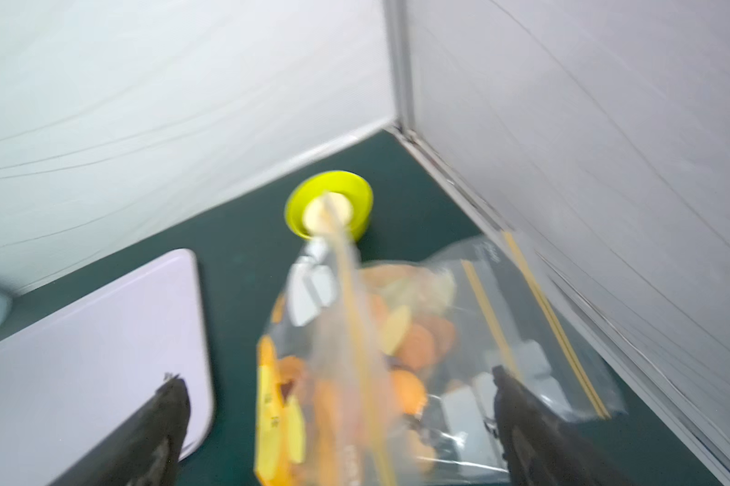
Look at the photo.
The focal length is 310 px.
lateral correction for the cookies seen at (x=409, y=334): Right.
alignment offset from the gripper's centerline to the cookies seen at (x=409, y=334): Right: 7 cm, down: 14 cm.
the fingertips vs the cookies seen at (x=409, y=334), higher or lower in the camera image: Lower.
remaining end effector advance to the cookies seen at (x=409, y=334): 17 cm.
